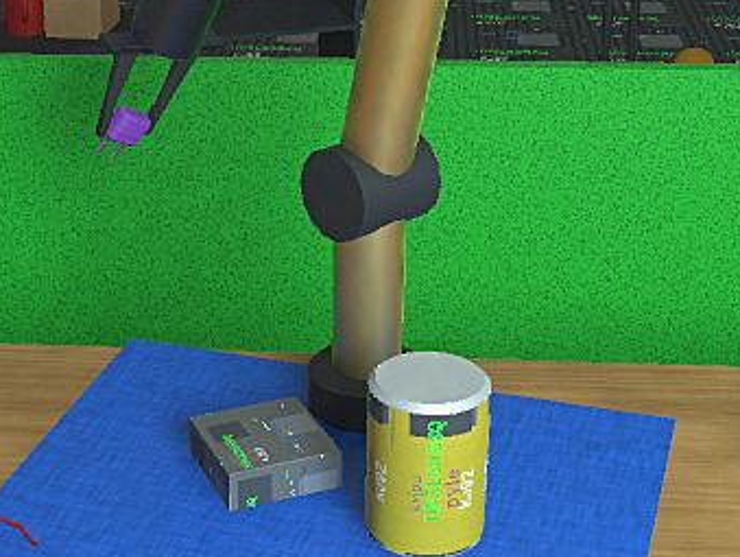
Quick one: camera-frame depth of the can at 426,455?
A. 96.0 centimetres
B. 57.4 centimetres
A
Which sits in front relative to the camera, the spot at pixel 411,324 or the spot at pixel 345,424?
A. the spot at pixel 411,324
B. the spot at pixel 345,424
B
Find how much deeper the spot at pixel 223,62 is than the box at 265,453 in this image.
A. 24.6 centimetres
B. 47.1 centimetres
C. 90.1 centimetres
B
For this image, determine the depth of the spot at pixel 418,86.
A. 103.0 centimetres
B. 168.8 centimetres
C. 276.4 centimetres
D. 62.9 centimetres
A
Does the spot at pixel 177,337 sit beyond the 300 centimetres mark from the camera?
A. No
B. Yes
A
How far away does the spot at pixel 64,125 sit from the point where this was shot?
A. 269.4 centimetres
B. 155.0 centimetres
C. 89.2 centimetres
B
